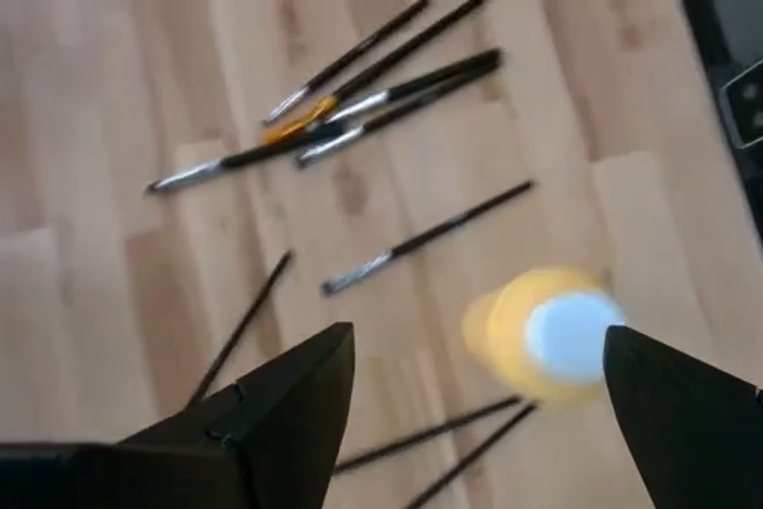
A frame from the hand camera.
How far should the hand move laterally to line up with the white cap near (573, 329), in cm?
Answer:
Right by 3.2 cm.
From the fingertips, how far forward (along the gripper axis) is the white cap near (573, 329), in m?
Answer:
0.037 m.
